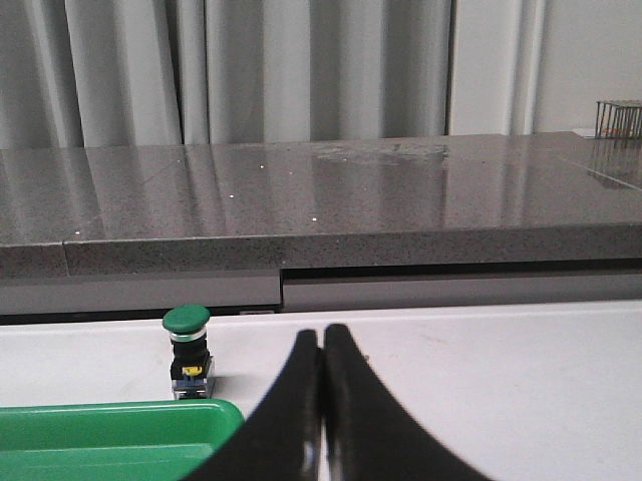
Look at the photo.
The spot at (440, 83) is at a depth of 108.5cm.
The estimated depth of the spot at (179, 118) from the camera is 111.3cm.
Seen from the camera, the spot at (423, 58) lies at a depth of 107.6cm.
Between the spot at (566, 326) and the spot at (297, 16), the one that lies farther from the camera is the spot at (297, 16).
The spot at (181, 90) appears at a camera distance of 109.1cm.
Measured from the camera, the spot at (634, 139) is 99.0cm away.
